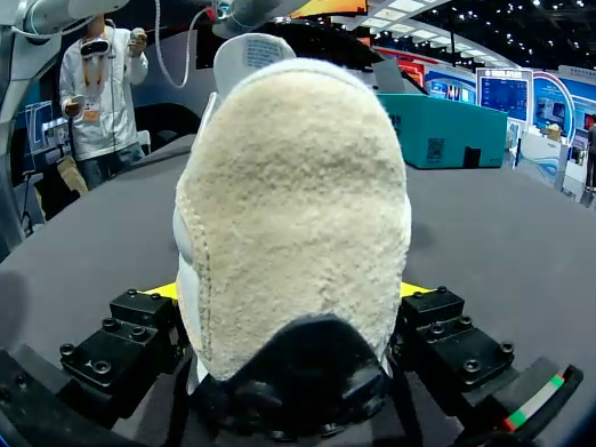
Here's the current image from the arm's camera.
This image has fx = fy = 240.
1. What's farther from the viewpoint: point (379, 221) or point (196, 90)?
point (196, 90)
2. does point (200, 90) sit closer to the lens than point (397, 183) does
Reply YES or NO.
NO
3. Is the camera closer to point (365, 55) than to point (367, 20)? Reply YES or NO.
YES
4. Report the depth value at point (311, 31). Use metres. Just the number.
2.01
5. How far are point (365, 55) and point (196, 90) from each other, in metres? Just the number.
1.92
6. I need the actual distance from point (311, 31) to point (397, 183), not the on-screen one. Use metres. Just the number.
2.82
